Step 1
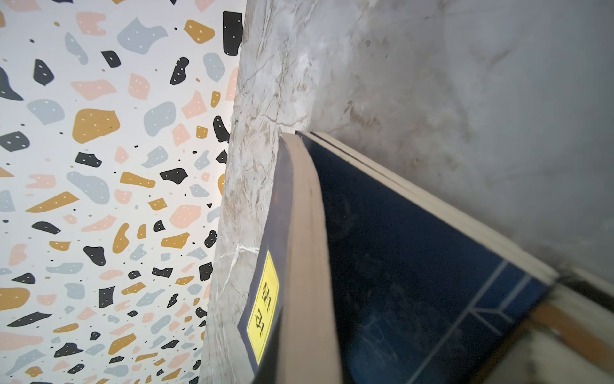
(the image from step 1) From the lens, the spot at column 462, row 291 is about seven centimetres away.
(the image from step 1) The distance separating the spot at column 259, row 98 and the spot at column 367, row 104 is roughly eighteen centimetres.
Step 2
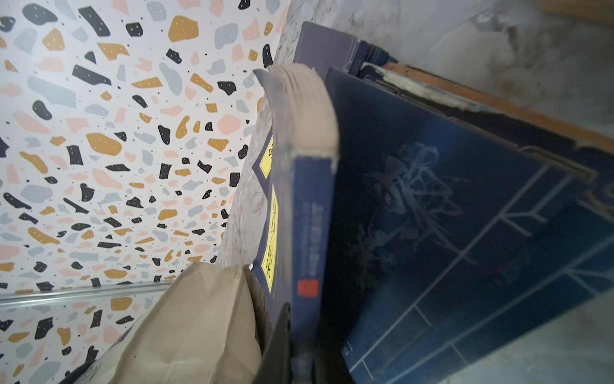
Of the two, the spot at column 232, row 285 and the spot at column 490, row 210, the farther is the spot at column 232, row 285.
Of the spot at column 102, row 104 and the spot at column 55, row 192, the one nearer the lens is the spot at column 102, row 104.
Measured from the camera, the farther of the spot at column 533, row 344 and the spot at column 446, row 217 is the spot at column 533, row 344.
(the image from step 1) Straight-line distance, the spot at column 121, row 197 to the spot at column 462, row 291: forty-eight centimetres.
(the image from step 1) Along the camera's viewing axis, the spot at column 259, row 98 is twenty-eight centimetres out.
